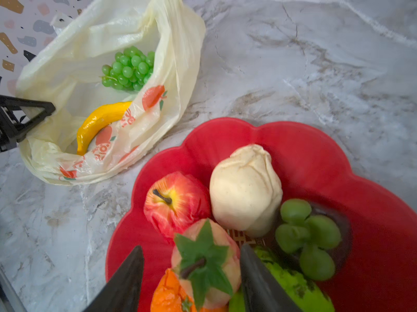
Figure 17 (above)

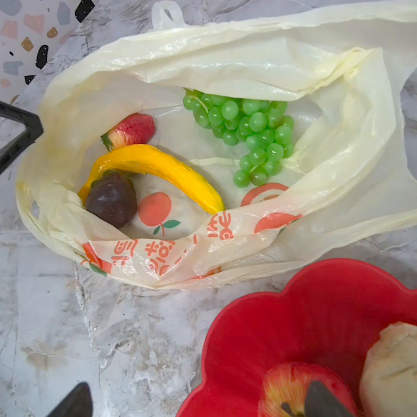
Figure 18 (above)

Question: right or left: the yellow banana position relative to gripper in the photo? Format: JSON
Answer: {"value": "left"}

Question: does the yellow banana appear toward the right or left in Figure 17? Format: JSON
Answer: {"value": "left"}

